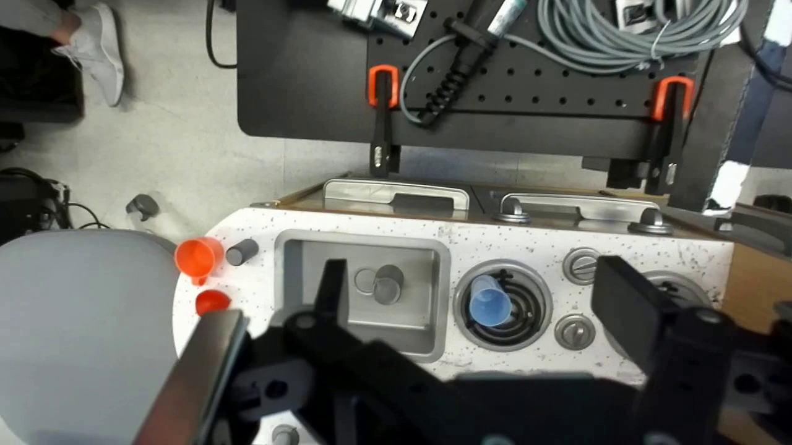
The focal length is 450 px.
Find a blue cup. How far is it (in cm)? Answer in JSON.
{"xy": [490, 303], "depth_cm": 56.2}
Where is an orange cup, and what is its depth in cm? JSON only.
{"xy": [199, 252], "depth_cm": 62.4}
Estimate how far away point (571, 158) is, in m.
1.06
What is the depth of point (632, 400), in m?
0.09
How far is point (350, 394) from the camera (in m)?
0.09
